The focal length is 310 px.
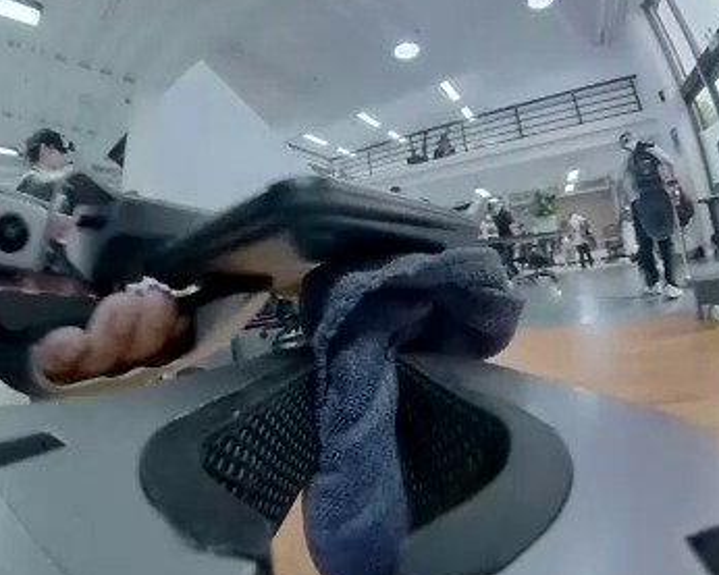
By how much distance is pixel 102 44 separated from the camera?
1683 millimetres

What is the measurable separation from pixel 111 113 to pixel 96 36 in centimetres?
129.7

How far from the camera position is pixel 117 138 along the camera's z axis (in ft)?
10.54

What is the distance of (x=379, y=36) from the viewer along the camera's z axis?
14.538ft

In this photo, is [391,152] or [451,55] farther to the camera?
[391,152]

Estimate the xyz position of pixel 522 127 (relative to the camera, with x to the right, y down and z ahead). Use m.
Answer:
(3.224, -2.953, 5.102)

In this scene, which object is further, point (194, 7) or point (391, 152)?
point (391, 152)

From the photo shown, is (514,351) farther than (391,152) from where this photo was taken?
No

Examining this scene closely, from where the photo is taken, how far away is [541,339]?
70.1 centimetres

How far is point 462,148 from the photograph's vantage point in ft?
19.13

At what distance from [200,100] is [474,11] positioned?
4788 millimetres

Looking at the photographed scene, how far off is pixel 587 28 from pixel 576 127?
7.155 ft

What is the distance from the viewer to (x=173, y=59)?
1.96 meters

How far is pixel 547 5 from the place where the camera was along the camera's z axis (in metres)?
3.43

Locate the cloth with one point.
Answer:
[364, 401]

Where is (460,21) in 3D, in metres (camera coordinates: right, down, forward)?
(1.840, -4.592, 4.078)

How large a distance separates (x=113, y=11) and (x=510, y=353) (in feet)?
10.15

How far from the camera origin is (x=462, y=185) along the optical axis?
6163 millimetres
